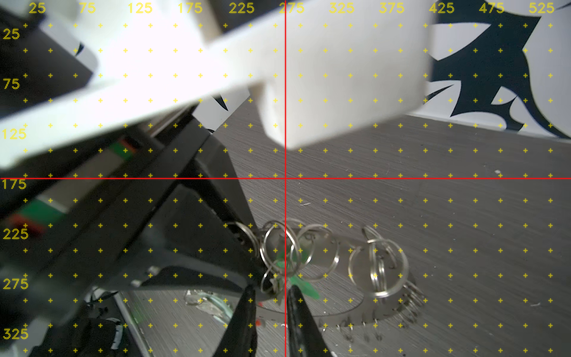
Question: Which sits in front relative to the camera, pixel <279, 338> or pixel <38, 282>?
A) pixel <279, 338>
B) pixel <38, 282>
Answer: B

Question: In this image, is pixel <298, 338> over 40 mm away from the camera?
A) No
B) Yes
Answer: B

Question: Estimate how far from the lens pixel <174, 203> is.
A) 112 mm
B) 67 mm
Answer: B

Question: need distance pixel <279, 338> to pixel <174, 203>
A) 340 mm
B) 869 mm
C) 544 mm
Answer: A

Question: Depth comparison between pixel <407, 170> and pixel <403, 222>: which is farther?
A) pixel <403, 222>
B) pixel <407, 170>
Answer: B

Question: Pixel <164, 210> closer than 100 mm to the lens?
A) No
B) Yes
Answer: B

